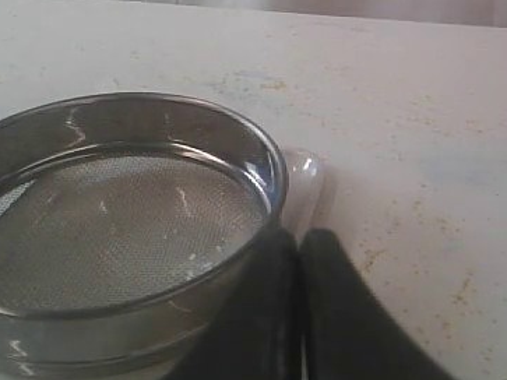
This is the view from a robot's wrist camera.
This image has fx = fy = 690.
Operator: Estimate depth: the sieve. Tell me briefly.
Robot: Estimated at 0.420m.
Operator: Left or right of the claw is the sieve? Tell me briefly.
Robot: Left, as far as I can tell.
